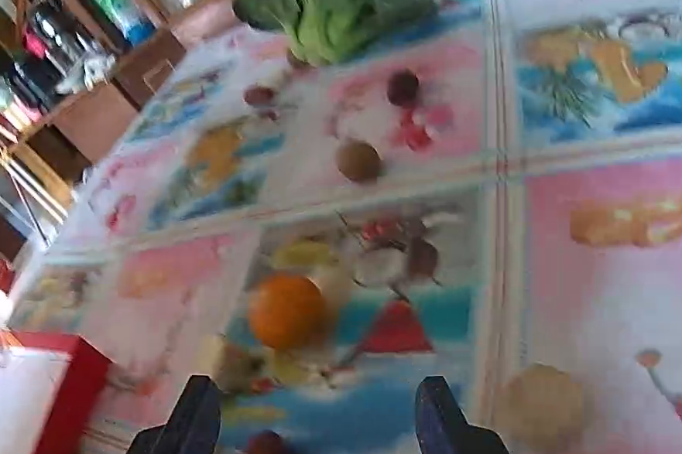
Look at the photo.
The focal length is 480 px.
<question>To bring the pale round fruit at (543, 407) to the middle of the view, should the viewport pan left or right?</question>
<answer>right</answer>
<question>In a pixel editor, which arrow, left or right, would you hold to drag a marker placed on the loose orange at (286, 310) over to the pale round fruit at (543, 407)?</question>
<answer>right</answer>
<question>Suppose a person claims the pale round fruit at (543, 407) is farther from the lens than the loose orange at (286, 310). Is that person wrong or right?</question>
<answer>wrong</answer>
